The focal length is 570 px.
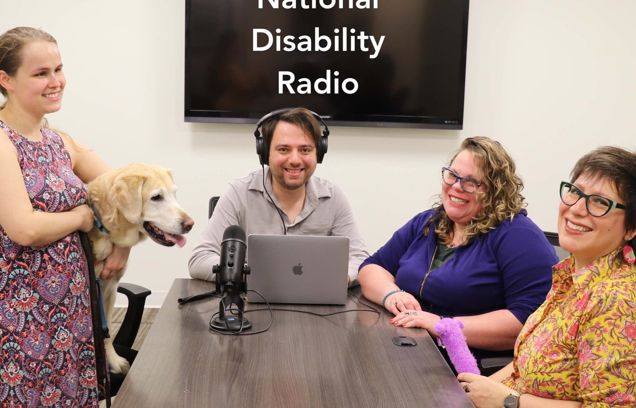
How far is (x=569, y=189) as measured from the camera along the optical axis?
1.35 m

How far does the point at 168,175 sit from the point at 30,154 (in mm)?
534

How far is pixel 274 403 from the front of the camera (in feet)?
3.79

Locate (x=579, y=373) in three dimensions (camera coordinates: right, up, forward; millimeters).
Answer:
(558, -360, 1218)

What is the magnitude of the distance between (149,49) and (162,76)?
19cm

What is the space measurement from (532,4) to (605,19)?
0.51 metres

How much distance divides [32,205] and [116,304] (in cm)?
269

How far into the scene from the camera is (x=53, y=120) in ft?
12.6

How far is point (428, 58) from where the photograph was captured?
12.5 feet

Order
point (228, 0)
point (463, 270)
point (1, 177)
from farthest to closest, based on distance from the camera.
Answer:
point (228, 0), point (463, 270), point (1, 177)

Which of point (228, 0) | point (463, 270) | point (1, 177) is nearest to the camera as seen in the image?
point (1, 177)

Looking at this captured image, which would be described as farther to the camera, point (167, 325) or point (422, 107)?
point (422, 107)

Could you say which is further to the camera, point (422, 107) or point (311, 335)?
point (422, 107)

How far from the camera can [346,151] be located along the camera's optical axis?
12.9 ft

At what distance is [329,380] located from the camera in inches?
50.1

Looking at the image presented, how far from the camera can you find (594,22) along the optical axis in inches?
153

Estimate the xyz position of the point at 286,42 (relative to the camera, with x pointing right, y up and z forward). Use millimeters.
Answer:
(-210, 1063, 3765)

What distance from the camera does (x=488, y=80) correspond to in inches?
155

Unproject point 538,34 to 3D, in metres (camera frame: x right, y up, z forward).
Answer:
(1.49, 1.15, 3.89)

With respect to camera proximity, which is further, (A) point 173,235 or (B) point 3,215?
(A) point 173,235

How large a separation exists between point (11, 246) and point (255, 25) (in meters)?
2.61

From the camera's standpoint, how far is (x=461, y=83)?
384 centimetres

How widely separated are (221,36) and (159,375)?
2908 mm
